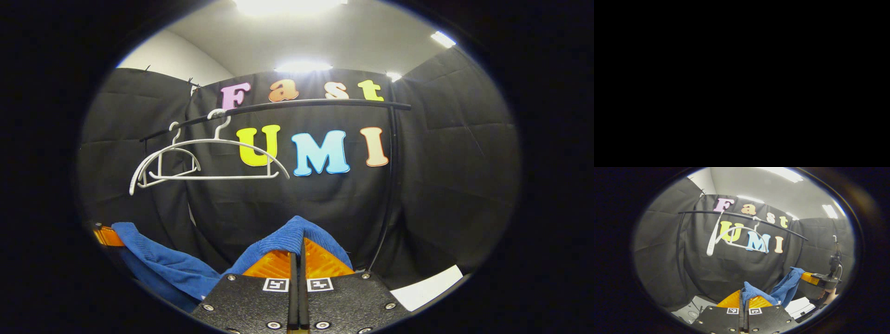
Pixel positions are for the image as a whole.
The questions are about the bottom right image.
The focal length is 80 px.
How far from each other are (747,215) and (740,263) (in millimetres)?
817

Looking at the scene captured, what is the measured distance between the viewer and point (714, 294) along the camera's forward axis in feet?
3.087

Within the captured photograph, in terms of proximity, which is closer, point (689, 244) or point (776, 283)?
point (689, 244)

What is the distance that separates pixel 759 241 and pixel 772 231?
0.304 m

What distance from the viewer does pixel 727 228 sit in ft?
3.258

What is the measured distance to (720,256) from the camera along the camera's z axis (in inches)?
36.18

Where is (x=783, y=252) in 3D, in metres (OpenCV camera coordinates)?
(0.696, 0.016, 1.113)

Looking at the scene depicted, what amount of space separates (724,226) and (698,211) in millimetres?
720

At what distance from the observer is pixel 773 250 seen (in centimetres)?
107.2

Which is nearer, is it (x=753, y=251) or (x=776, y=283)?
(x=753, y=251)

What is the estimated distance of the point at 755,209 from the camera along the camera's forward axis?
3.323ft

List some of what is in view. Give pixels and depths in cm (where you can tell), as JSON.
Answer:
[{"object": "black clothes rail", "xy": [742, 216], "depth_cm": 32.5}, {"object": "blue knitted garment", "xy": [781, 289]}]

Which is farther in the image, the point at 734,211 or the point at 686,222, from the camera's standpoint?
the point at 734,211

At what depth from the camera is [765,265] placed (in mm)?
1061

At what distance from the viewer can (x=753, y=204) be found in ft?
3.278

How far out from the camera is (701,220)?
85.0 centimetres

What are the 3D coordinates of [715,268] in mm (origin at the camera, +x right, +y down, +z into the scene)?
(-353, 245, 910)

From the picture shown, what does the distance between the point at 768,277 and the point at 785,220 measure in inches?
47.00
